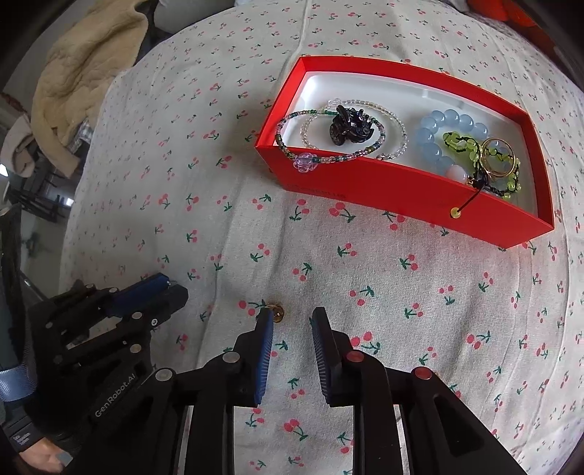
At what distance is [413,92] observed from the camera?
0.107m

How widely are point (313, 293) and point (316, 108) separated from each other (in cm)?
12.2

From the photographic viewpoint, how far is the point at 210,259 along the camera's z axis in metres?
0.157

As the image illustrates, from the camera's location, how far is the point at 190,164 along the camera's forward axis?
182mm

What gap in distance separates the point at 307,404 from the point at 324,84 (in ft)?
0.715

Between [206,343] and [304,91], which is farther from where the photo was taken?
[206,343]

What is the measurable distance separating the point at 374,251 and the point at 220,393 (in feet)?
0.378

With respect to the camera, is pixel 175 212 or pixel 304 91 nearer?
pixel 304 91

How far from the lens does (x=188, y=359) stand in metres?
0.146

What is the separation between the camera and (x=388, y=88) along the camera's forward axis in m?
0.112

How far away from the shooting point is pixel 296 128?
0.404 ft

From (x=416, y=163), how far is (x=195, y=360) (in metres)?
0.194

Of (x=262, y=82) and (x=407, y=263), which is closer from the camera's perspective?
(x=407, y=263)

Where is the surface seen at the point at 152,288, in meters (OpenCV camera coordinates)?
(-0.108, 0.024, 0.147)

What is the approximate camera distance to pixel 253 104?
0.178m

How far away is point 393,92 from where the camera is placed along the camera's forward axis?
0.112 meters

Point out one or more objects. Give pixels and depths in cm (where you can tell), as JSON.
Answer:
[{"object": "gold ornament", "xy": [277, 313]}, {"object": "red box", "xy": [405, 190], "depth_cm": 10.3}, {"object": "gold ring", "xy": [498, 156]}, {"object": "pale blue bead bracelet", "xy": [441, 122]}, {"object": "clear bead bracelet", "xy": [395, 126]}, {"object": "green knotted bracelet", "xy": [461, 144]}]

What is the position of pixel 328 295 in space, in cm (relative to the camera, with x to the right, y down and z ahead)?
(2.2, 2.3, 13.6)
